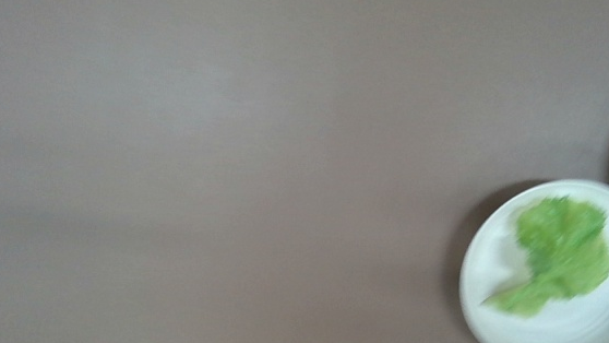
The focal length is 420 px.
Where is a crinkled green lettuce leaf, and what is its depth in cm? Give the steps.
Pixel: (558, 231)
Endpoints: (537, 312), (580, 202)
Apparent size = √((580 − 537)² + (312 − 202)²) = 118 px
True size ≈ 14.0 cm
Distance from the camera = focal length × true size / apparent size = 420 × 14.0 / 118 = 49.8 cm
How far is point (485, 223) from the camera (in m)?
0.470
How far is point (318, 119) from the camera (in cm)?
47.3
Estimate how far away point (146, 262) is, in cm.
51.1
